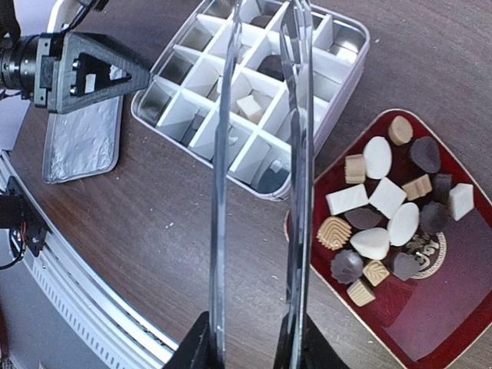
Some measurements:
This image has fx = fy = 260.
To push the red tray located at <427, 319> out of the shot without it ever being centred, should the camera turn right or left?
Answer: Left.
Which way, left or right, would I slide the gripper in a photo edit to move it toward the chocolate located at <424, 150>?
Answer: Right.
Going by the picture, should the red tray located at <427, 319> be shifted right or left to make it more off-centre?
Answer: Right.
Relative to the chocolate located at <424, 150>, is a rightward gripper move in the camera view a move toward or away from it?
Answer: Toward.
